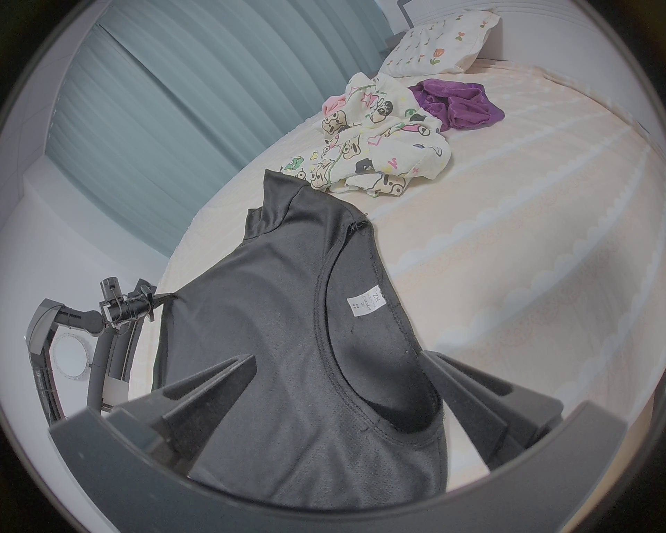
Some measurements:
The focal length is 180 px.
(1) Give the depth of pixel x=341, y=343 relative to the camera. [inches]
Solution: Pixel x=341, y=343 sits about 6 in away.
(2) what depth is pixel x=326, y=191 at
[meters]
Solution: The camera is 0.28 m from pixel x=326, y=191.
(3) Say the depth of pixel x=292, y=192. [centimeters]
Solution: Looks like 28 cm.
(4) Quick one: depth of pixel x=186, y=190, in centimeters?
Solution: About 136 cm from the camera.
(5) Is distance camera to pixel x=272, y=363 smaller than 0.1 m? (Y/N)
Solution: N
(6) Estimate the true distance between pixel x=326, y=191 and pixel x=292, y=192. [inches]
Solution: roughly 2 in
